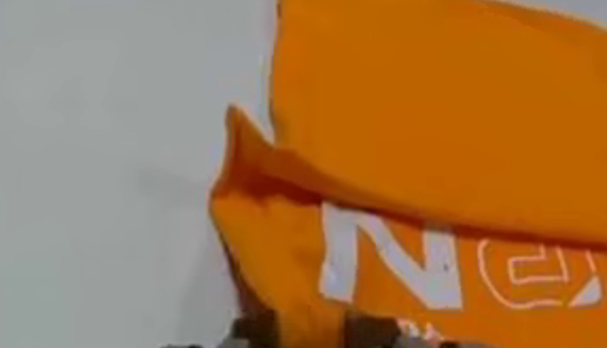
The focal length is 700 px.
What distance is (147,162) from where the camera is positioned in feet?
0.916

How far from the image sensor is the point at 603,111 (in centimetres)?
39.9

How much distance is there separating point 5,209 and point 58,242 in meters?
0.025

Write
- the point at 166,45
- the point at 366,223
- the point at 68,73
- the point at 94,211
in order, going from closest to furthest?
the point at 94,211 < the point at 366,223 < the point at 68,73 < the point at 166,45

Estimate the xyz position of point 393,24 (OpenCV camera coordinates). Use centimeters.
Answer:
(5.3, -8.8, 41.4)

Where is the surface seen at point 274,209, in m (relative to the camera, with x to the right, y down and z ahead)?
(-0.011, 0.014, 0.273)

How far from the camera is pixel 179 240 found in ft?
0.824

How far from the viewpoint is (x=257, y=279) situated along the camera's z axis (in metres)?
0.239

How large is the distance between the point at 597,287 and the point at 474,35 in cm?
19.6

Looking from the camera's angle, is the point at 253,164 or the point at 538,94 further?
the point at 538,94

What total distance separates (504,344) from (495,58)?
216 mm

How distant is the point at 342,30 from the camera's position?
15.60 inches

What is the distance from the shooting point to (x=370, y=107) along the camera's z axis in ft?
1.129

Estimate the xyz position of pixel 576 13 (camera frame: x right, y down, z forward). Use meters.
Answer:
(0.198, -0.117, 0.516)

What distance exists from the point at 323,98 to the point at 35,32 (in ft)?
0.466

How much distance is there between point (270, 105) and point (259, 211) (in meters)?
0.073

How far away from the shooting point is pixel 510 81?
1.308 ft

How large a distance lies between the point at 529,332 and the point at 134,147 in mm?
167

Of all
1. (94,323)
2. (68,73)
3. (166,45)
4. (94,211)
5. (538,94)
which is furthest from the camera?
(538,94)

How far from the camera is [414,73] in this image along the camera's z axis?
37.9 cm

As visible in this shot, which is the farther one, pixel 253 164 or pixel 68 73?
pixel 68 73

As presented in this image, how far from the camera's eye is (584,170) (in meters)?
0.347

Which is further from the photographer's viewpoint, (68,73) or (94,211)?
(68,73)
